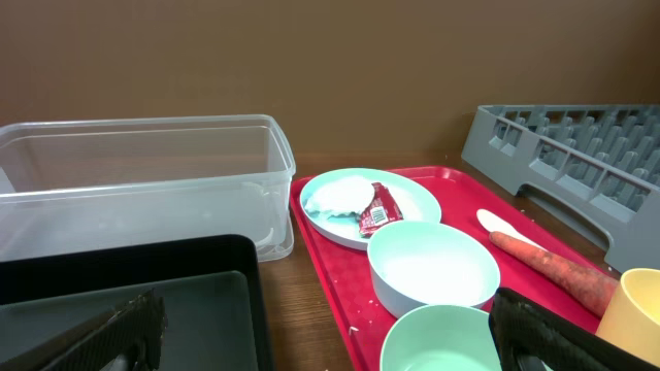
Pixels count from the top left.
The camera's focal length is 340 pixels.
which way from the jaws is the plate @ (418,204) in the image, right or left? Right
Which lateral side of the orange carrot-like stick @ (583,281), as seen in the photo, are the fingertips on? Left
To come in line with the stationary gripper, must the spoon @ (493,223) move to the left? Yes
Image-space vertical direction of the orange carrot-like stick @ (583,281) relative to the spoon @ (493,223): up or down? Down
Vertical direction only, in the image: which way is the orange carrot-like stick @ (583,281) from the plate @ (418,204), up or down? Down
